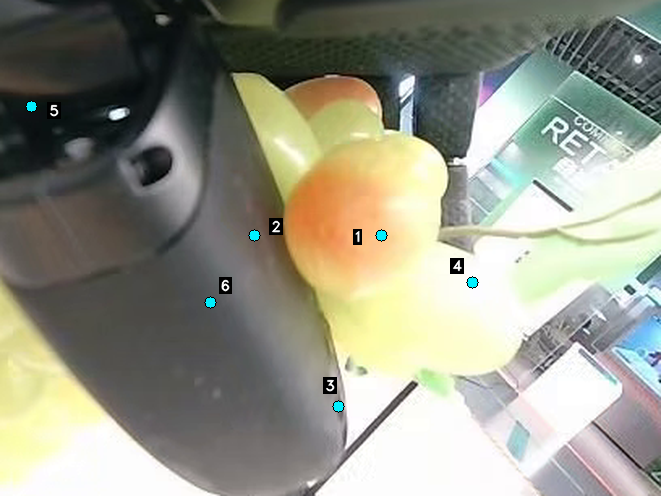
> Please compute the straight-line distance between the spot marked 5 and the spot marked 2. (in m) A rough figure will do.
They're about 0.03 m apart.
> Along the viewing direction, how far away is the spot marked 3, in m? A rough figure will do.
Somewhere near 0.09 m.
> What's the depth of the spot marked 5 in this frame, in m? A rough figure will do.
Roughly 0.06 m from the viewpoint.
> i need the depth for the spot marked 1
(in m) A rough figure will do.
I'd say 0.06 m.
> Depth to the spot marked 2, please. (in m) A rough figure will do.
Somewhere near 0.07 m.
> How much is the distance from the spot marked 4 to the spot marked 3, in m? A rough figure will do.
Looks like 0.03 m.
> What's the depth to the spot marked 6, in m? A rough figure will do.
Around 0.06 m.
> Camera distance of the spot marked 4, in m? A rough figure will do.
Maybe 0.08 m.
